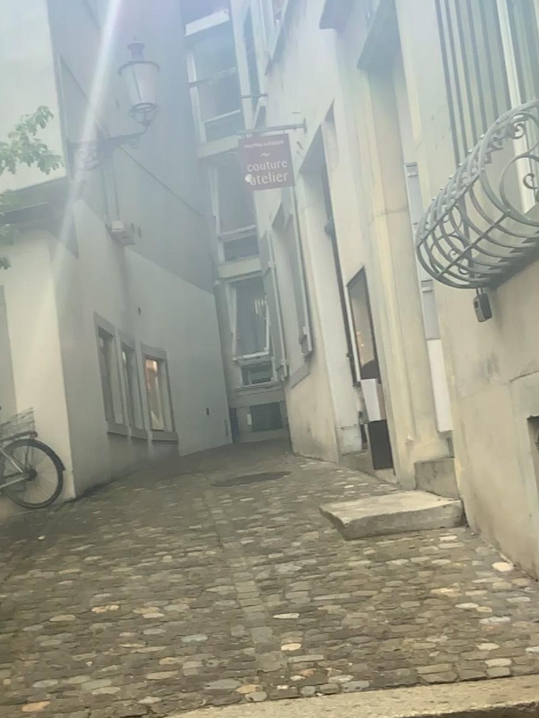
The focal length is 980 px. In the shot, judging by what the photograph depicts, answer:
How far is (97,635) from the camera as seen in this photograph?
4.02m

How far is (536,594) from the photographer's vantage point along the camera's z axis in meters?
4.07

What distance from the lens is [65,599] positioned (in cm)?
459

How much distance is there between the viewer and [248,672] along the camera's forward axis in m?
3.45

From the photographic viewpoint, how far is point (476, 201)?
3.53 metres

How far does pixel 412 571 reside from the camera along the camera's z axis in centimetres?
454

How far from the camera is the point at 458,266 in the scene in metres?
4.19

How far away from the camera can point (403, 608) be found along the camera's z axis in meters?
4.01

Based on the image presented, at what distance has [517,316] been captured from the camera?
166 inches
